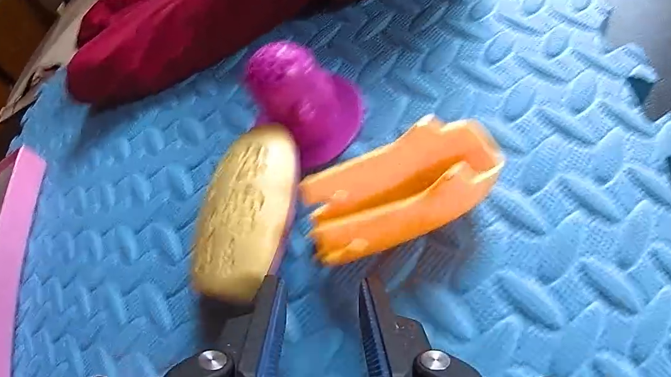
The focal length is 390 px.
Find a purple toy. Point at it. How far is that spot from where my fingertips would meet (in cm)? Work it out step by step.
Where the fingertips would meet: at (324, 289), depth ≈ 12.9 cm
Purple toy: at (320, 106), depth ≈ 15.7 cm
Forward = object depth - fingertip depth = 15.7 - 12.9 = 2.8 cm
Right of the fingertips ≈ -0.1 cm
Down from the fingertips ≈ -6.8 cm
Distance = sqrt(forward^2 + right^2 + down^2) = sqrt(2.8^2 + (-0.1)^2 + (-6.8)^2) = 7.4 cm
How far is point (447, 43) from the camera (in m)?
0.18
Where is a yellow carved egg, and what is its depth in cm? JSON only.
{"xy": [247, 214], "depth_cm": 13.3}
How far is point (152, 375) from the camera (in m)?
0.15
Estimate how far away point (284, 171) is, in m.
0.14
